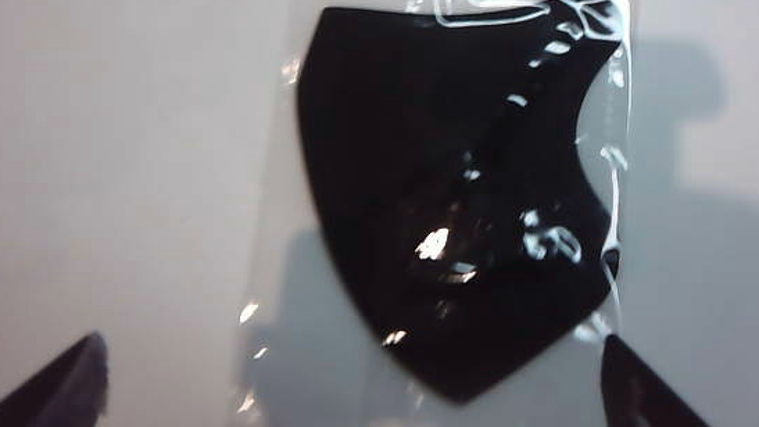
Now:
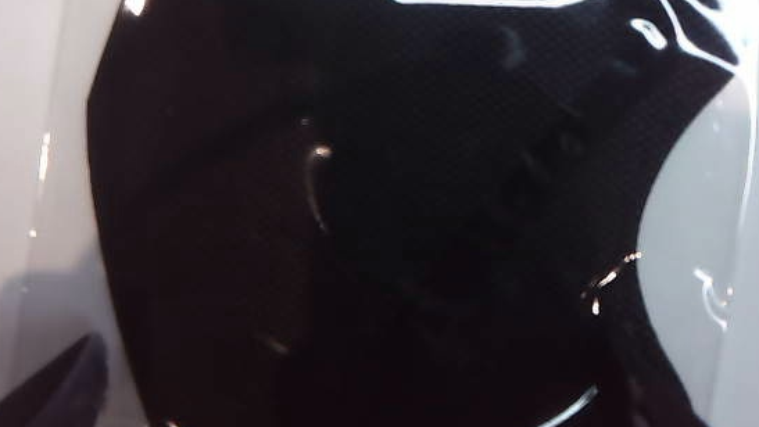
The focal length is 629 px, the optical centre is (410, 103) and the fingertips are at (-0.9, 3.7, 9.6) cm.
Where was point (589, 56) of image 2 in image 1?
[543, 42]
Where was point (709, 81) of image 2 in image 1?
[605, 51]
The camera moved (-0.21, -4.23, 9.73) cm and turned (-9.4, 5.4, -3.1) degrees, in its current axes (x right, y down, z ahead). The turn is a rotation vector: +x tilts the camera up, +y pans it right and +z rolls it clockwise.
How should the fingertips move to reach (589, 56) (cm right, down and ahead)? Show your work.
Match in image 1: (543, 42)
Lens distortion: small
Without the rotation = (543, 42) rotated by (9.4, -5.4, 3.1) degrees = (491, -57)
Disparity in y = -57 - 56 = -113 px
Pixels from centre = -57 - 103 = -160 px
Depth = (focal length * move down - pixels from centre * move ahead) / disparity = (629 * (-4.23) - (-160) * 9.73) / (-113) = (-2660.67 - (-1556.8)) / (-113) = -1103.87 / (-113) = 9.8 cm
Right of the camera = (x - centre x) * depth / focal length = (589 - 410) * 9.8 / 629 = 2.8 cm
Down from the camera = (y - centre y) * depth / focal length = (56 - 103) * 9.8 / 629 = -0.7 cm
Offset = (right, down, depth) - fingertips = (2.8, -0.7, 9.8) - (-0.9, 3.7, 9.6) = (3.7, -4.4, 0.2) cm
Between the fingers? no
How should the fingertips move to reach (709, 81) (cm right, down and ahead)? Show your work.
Match in image 1: (605, 51)
Lens distortion: small
Without the rotation = (605, 51) rotated by (9.4, -5.4, 3.1) degrees = (551, -43)
Disparity in x = 551 - 709 = -158 px
Pixels from centre = 551 - 410 = 141 px
Depth = (focal length * move right - pixels from centre * move ahead) / disparity = (629 * (-0.21) - 141 * 9.73) / (-158) = (-132.09 - 1371.93) / (-158) = -1504.02 / (-158) = 9.5 cm
Right of the camera = (x - centre x) * depth / focal length = (709 - 410) * 9.5 / 629 = 4.5 cm
Down from the camera = (y - centre y) * depth / focal length = (81 - 103) * 9.5 / 629 = -0.3 cm
Offset = (right, down, depth) - fingertips = (4.5, -0.3, 9.5) - (-0.9, 3.7, 9.6) = (5.4, -4.0, -0.1) cm
Between the fingers? no
